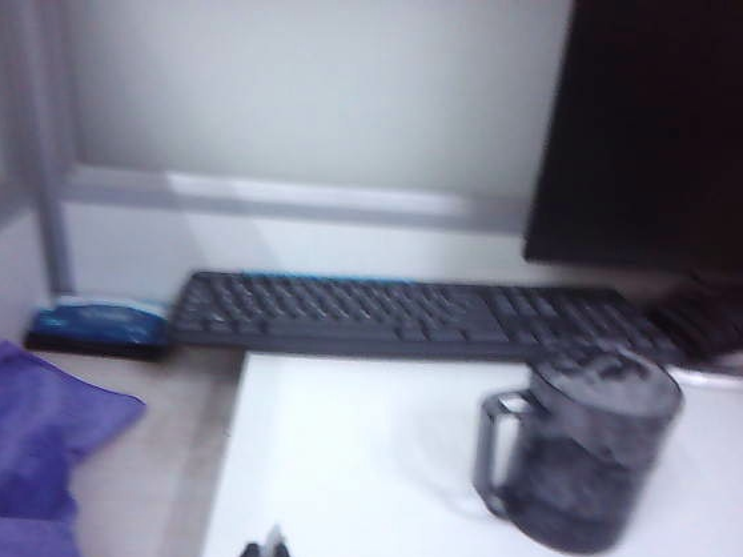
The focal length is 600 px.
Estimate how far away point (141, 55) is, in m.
0.562
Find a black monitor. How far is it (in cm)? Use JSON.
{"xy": [641, 185], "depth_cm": 49.7}
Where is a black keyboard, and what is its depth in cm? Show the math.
Location: (288, 313)
Opposite edges: (175, 309), (658, 330)
Span in pixels = √((658 − 175)² + (330 − 309)²) = 483 px
Actual span ≈ 43.7 cm
Distance = focal length × actual span / span in pixels = 600 × 43.7 / 483 = 54.3 cm
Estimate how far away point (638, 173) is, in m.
0.493
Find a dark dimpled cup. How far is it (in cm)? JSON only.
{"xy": [597, 412], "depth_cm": 30.3}
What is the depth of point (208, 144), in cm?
59.9
